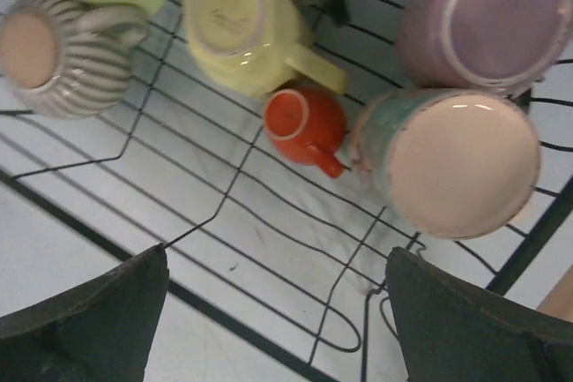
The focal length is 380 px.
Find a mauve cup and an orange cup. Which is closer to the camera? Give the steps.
Mauve cup: pixel (483, 44), depth: about 22.0 cm
Orange cup: pixel (303, 114), depth: about 28.1 cm
Comparison: 22.0 < 28.1
Closer: mauve cup
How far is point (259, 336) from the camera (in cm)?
24.7
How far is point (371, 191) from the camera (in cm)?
35.8
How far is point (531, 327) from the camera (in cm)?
7.4
